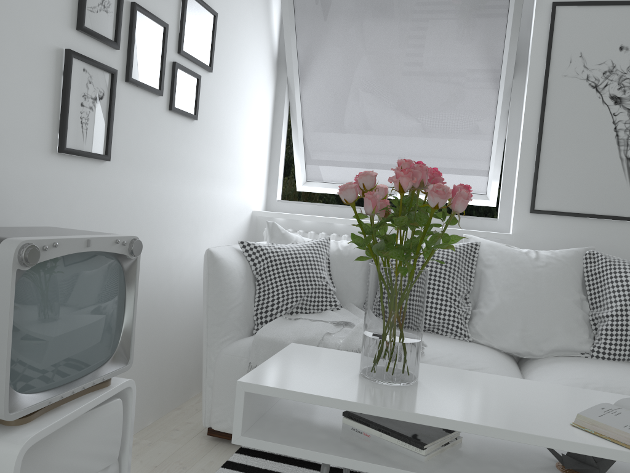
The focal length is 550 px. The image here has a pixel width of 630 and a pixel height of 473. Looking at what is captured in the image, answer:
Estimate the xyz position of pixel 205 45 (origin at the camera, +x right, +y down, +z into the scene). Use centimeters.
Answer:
(-48, -84, 241)

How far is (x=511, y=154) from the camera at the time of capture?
297cm

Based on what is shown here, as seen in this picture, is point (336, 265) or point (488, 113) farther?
point (488, 113)

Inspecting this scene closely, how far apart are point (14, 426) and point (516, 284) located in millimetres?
1953

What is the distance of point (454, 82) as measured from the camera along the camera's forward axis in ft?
10.1

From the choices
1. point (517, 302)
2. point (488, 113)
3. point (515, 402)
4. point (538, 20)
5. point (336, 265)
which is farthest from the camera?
point (488, 113)

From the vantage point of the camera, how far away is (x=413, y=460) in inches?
51.7

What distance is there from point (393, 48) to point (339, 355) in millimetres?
2022

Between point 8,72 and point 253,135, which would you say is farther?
point 253,135

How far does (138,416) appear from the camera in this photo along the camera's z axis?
86.4 inches

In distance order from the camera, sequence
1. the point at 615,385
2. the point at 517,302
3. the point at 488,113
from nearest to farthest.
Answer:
1. the point at 615,385
2. the point at 517,302
3. the point at 488,113

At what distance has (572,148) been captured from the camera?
276 cm

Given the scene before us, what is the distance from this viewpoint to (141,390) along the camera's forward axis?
7.21ft

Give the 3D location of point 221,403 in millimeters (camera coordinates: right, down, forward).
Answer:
(-364, 651, 2133)

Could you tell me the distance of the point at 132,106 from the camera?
1.96 metres

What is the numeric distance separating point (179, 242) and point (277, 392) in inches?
47.6

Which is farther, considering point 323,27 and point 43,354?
point 323,27

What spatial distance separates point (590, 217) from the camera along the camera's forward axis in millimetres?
2736

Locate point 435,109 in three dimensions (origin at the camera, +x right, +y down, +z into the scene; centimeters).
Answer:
(70, -74, 319)

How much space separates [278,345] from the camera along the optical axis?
205 centimetres

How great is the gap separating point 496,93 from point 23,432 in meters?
2.80

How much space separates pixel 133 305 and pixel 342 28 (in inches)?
89.0

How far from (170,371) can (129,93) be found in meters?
1.20
